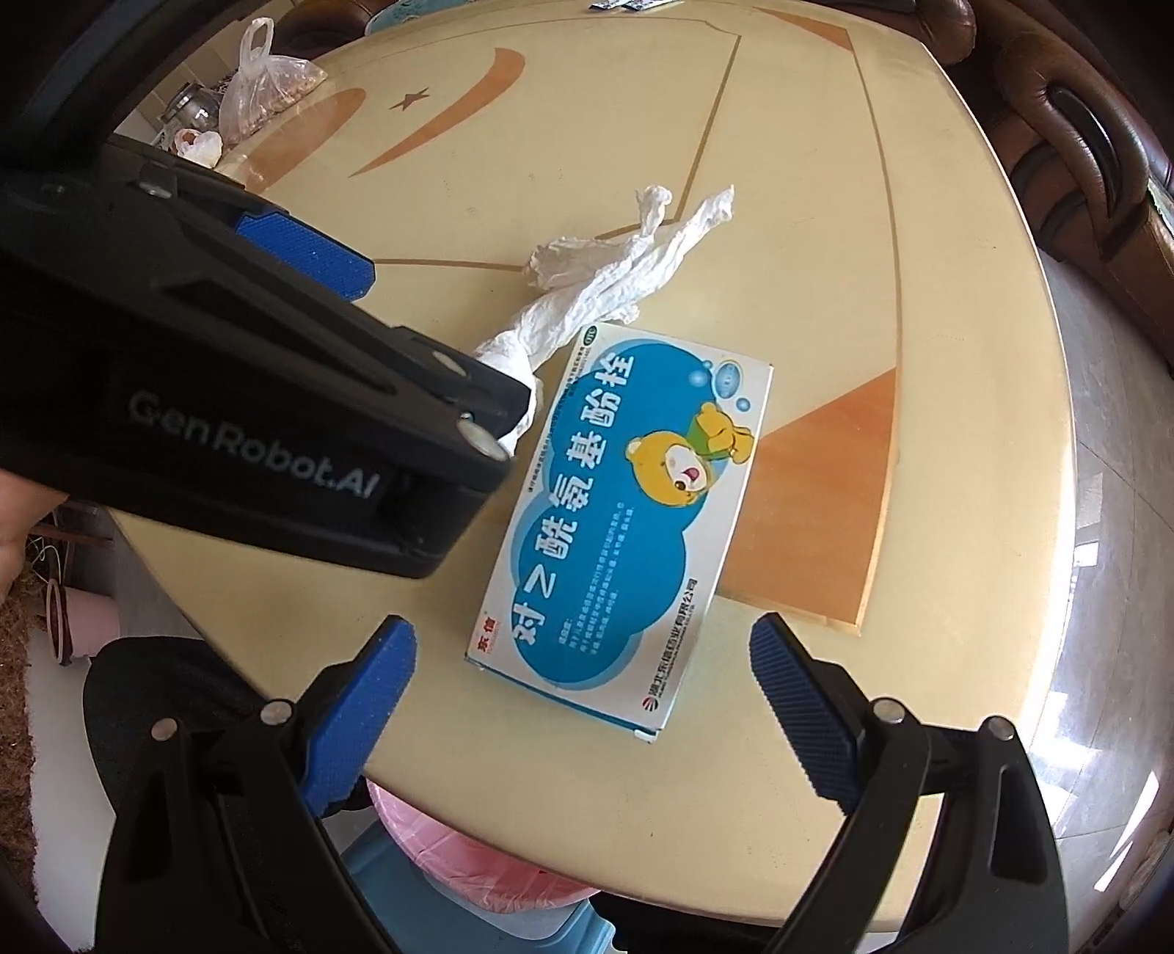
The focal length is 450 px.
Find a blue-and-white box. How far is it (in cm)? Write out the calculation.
Location: (621, 528)
Endpoints: (524, 487), (724, 556)
Size in the image = sqrt((724 - 524)^2 + (556 - 487)^2) = 212 px
True size ≈ 5.8 cm
Distance from the camera = focal length * true size / size in the image = 450 * 5.8 / 212 = 12.3 cm
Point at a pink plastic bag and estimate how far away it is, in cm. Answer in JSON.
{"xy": [495, 879], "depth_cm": 30.5}
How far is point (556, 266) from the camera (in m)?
0.145
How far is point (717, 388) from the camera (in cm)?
12.1
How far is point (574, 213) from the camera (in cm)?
17.4
